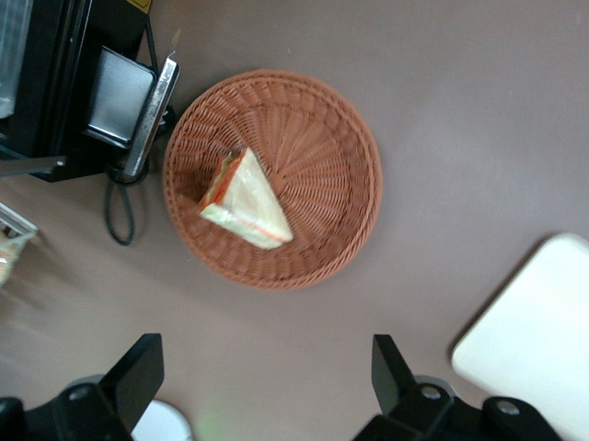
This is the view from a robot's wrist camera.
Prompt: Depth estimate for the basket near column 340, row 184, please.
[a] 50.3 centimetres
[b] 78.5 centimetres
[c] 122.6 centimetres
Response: a

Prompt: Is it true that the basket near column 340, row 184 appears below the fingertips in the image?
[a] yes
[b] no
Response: b

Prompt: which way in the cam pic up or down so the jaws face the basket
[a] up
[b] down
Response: a

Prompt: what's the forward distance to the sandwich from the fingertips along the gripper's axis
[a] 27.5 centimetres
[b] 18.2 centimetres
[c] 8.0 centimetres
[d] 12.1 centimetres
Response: a

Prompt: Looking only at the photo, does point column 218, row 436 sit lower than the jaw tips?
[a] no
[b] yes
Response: b

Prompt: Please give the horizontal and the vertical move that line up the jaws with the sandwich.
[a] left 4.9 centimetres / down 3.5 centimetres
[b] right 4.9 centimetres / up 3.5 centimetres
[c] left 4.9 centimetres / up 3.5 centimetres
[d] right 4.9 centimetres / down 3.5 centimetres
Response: c

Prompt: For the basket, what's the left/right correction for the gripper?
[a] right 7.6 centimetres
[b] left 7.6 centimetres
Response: a

